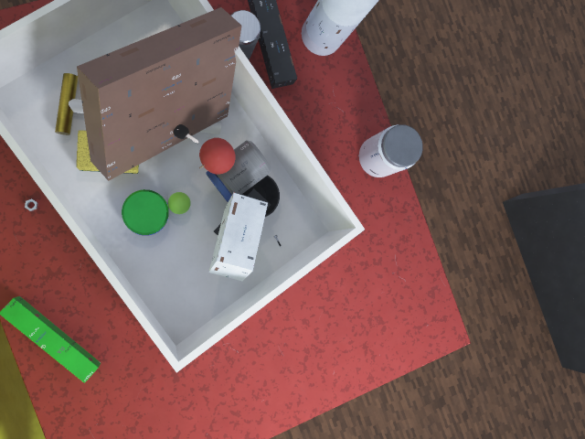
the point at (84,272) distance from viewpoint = 1.043 meters
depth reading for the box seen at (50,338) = 0.980 meters
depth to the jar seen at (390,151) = 1.053 meters
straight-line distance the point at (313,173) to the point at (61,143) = 0.475 meters
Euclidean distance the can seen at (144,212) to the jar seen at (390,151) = 0.472 meters
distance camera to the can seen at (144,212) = 1.037 meters
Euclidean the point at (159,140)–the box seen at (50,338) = 0.396 meters
